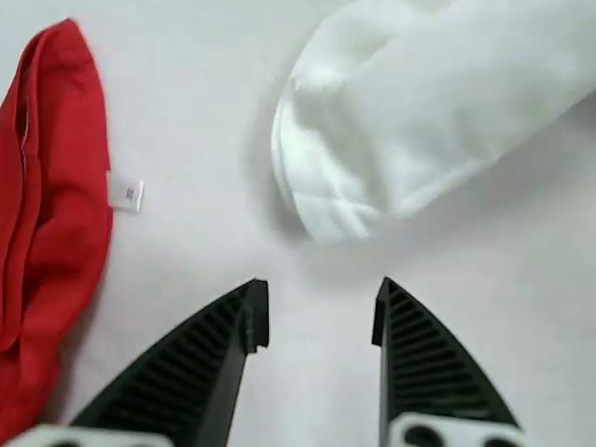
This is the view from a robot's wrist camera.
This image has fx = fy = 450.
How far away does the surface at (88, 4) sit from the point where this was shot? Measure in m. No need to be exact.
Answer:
The camera is 0.20 metres from the surface at (88, 4).
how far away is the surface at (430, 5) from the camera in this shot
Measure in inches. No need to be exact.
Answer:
About 7 inches from the camera.
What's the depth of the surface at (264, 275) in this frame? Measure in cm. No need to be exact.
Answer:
Around 20 centimetres.
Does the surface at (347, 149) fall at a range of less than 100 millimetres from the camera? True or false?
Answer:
False
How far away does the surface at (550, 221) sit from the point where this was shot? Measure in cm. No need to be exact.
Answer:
Roughly 17 centimetres from the viewpoint.
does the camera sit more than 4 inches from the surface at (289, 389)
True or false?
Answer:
True
